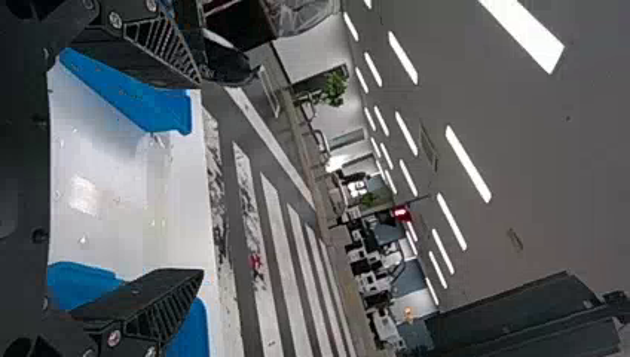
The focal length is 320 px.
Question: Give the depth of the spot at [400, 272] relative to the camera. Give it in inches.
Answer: 400.4 in

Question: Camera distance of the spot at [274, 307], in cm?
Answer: 291.9 cm

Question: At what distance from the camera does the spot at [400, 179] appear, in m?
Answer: 7.949 m

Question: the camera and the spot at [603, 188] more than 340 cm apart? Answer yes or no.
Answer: no

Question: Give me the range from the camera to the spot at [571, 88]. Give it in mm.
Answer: 2224 mm

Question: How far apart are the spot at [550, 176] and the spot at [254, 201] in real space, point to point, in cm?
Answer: 282.8 cm

